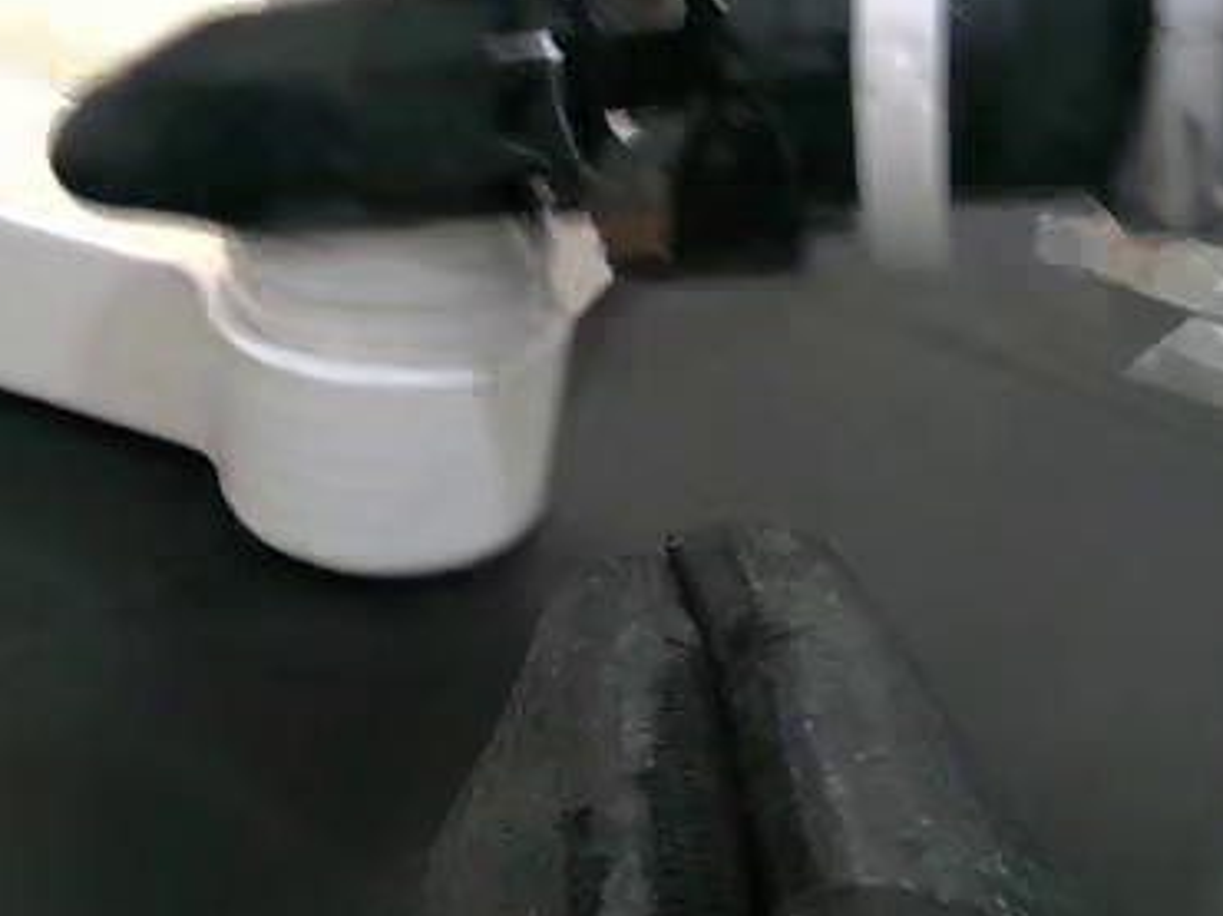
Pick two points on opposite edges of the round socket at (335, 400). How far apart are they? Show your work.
Actual size ≈ 6.1 cm
Edge pixels: (213, 400), (560, 400)
Size in pixels = 560 − 213 = 347 px
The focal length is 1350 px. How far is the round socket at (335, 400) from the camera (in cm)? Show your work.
Distance = focal length × actual size ÷ size in pixels = 1350 × 6.1 ÷ 347 = 23.7 cm
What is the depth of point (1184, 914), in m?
0.201
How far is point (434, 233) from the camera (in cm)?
20.2
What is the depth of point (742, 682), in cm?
7.3
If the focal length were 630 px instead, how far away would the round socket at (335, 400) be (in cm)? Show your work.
Distance = focal length × actual size ÷ size in pixels = 630 × 6.1 ÷ 347 = 11.1 cm
